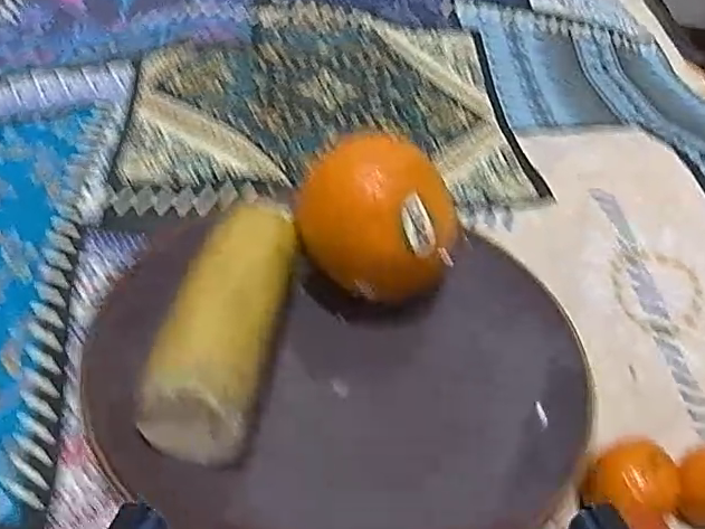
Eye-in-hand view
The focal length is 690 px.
### If the orange at pixel (377, 219) were pushed sideways until it fit snugly against the yellow corn cob, which way would it travel in the photo, left or right?
left

### Should the operator aim the camera further left or right to push the yellow corn cob out of the frame sooner?
right

### Trimming the image from the top edge downward, which of the yellow corn cob or the orange at pixel (377, 219) stays visible longer?
the yellow corn cob

### Rotating the picture 90 degrees counterclockwise, which would sit farther left, the yellow corn cob or the orange at pixel (377, 219)?
the orange

